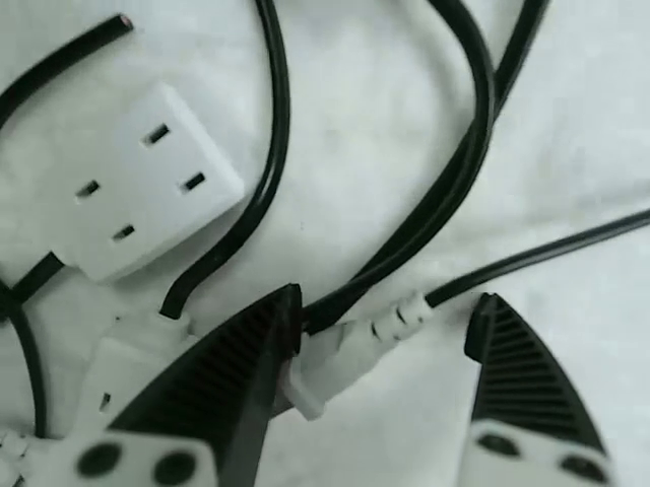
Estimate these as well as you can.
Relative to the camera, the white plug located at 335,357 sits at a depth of 0.125m.
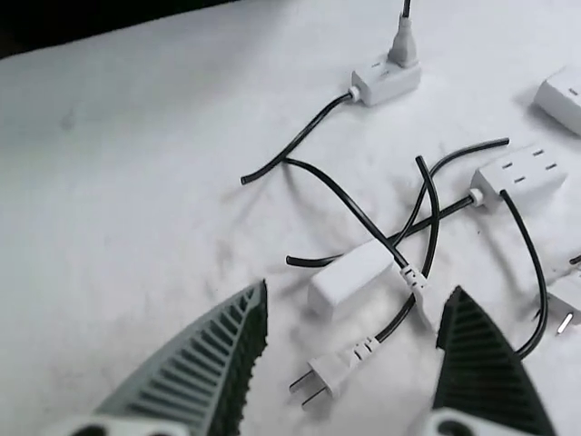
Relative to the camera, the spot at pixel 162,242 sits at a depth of 0.250m.
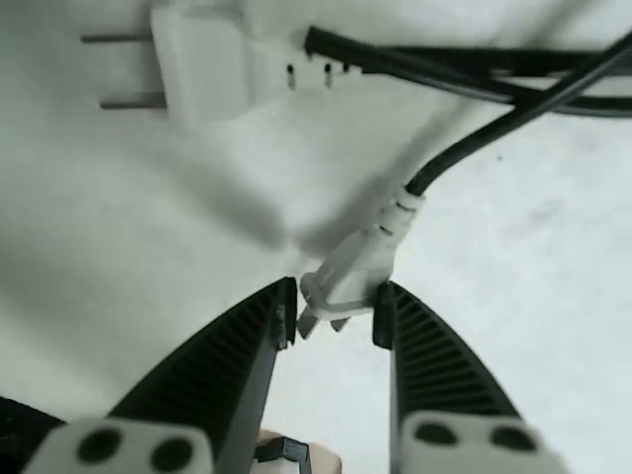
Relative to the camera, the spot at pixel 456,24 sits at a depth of 0.087m.
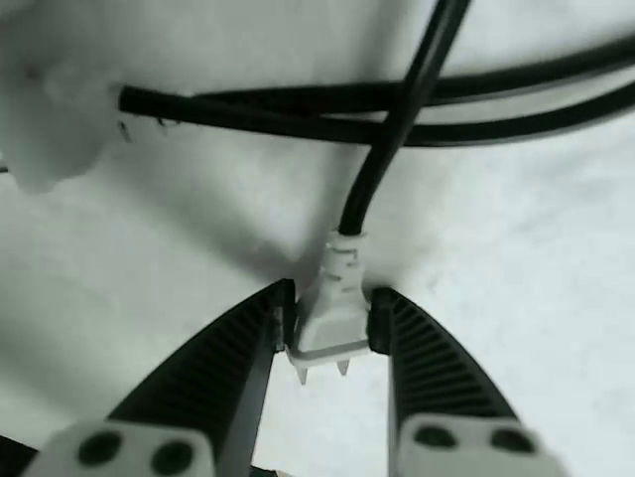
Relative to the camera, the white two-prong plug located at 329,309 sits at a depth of 0.116m.
